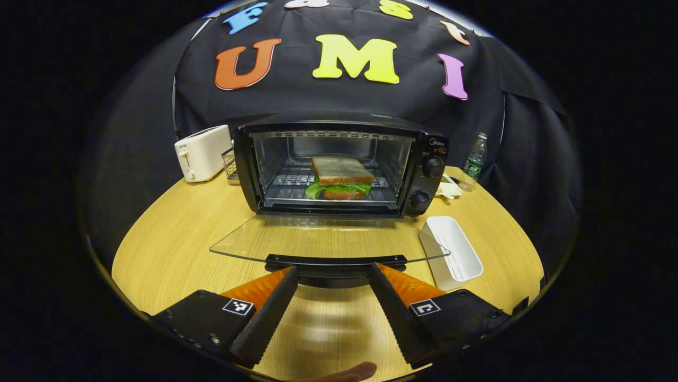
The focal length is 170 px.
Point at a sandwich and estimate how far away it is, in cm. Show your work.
Location: (345, 179)
Edges: (314, 176), (373, 178)
Span in pixels = sqrt((373 - 314)**2 + (178 - 176)**2) = 59 px
True span ~ 10.1 cm
Depth = focal length * true span / span in pixels = 170 * 10.1 / 59 = 29.1 cm
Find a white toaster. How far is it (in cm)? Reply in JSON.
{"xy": [201, 147], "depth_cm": 35.5}
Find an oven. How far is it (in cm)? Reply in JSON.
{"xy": [399, 150], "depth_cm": 28.0}
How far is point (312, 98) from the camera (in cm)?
52.9
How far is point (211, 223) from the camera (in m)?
0.271
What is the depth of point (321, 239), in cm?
27.1
